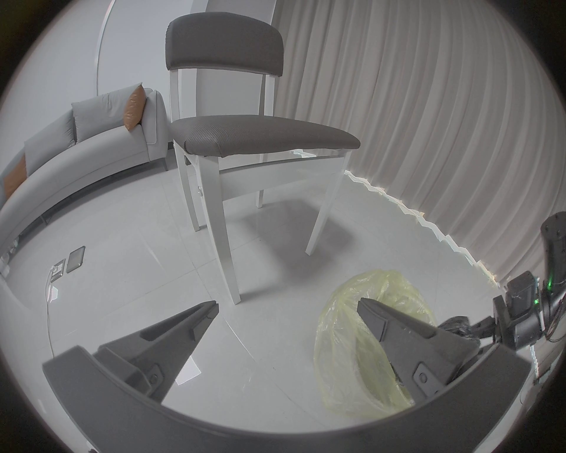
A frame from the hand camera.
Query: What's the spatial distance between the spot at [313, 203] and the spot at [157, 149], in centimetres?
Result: 117.2
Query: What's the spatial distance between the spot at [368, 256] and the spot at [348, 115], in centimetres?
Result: 130.6
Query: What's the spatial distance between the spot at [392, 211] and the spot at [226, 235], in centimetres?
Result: 122.1
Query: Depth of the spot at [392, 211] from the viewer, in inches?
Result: 40.2
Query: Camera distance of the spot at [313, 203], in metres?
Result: 0.908
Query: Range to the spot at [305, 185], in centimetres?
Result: 107.6
